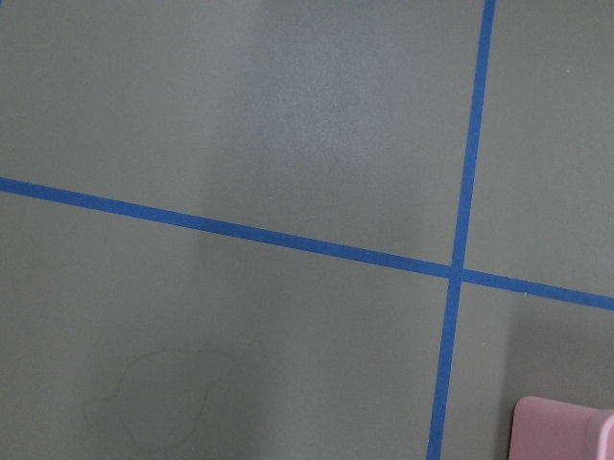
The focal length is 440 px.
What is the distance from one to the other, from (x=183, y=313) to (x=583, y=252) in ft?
1.032

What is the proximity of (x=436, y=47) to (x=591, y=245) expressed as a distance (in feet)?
0.674

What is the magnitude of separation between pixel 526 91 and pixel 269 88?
0.216 meters

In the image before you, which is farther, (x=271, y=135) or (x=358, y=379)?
(x=271, y=135)

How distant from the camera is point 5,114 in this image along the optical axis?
0.335 m

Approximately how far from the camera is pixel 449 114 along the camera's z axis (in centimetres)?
36.4

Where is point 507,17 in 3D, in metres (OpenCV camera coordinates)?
(0.173, -0.184, 0.385)

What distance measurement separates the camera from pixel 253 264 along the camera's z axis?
1.086ft

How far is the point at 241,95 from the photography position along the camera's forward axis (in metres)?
0.353

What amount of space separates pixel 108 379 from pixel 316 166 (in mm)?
215

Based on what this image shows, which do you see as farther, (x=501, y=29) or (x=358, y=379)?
(x=501, y=29)

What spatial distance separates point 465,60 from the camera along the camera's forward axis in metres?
0.374

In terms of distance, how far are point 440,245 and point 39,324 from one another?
299mm

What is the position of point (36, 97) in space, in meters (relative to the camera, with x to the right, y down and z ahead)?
(-0.208, -0.101, 0.339)

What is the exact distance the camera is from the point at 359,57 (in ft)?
1.202

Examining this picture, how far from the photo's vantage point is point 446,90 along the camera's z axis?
368mm

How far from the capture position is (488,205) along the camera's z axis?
35.4cm

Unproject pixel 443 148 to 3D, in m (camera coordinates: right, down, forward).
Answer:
(0.110, -0.065, 0.359)

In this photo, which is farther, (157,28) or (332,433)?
(157,28)

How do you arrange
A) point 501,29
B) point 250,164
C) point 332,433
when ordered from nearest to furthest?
1. point 332,433
2. point 250,164
3. point 501,29

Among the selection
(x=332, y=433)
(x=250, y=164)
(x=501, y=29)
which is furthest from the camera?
(x=501, y=29)

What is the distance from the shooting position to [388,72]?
36.6 centimetres

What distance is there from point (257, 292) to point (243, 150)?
0.110 metres
